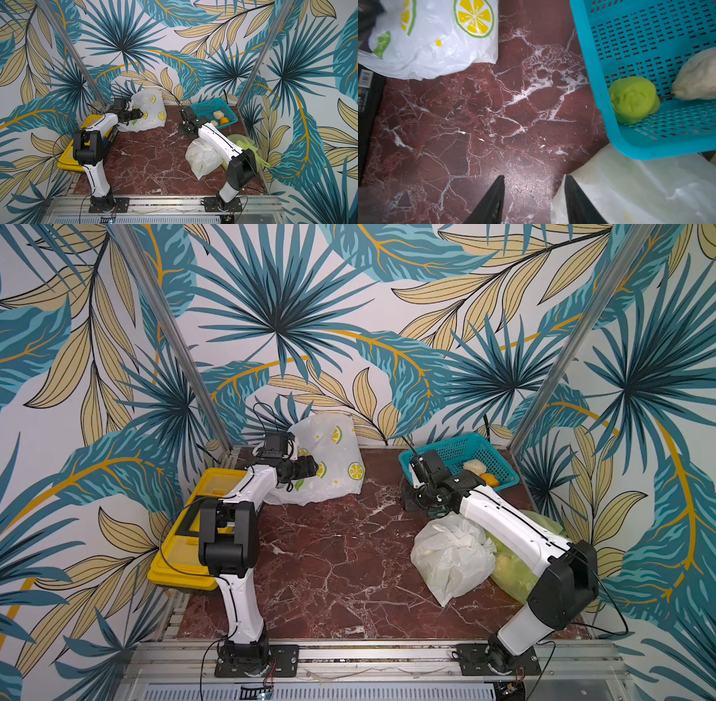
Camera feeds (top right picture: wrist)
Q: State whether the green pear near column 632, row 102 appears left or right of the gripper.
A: right
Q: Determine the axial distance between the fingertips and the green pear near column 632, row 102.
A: 10.5 centimetres
